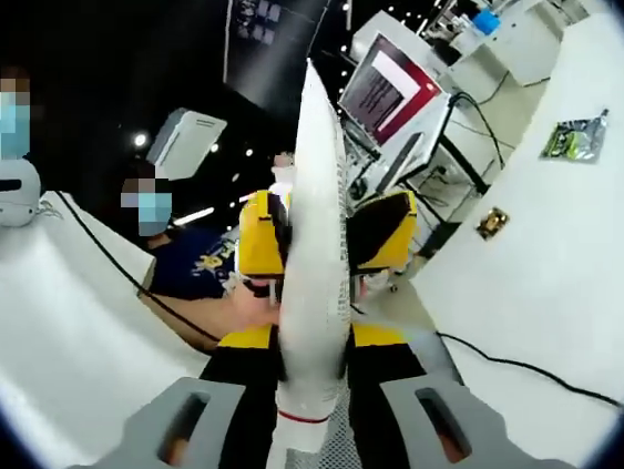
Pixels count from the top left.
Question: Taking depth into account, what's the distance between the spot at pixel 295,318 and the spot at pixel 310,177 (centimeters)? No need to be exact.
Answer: 6 centimeters.

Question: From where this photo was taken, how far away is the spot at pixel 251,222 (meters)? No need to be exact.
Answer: 0.09 meters.

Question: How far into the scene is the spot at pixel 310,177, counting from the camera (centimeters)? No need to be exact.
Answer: 10 centimeters.

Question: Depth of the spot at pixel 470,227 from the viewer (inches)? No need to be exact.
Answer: 15 inches.

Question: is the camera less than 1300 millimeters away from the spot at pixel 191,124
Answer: No.

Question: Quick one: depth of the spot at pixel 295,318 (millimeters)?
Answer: 89 millimeters.

